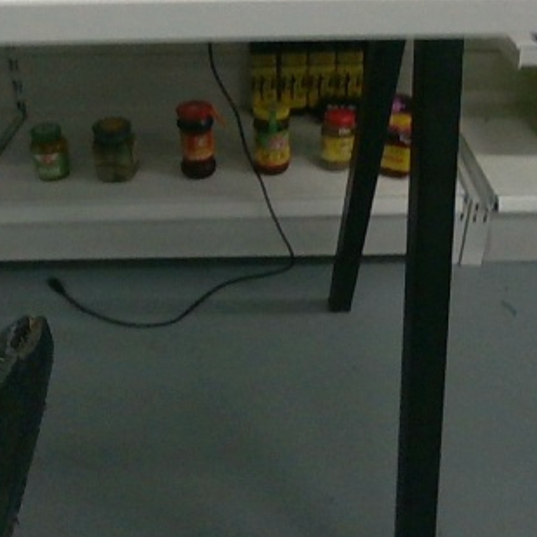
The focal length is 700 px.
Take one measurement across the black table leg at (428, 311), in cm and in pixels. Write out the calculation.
Actual span ≈ 4.2 cm
Opposite edges: (405, 311), (449, 312)
Span in pixels = √((449 − 405)² + (312 − 311)²) = 44 px
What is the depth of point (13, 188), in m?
1.298
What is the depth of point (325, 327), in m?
1.213
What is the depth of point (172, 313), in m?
1.244
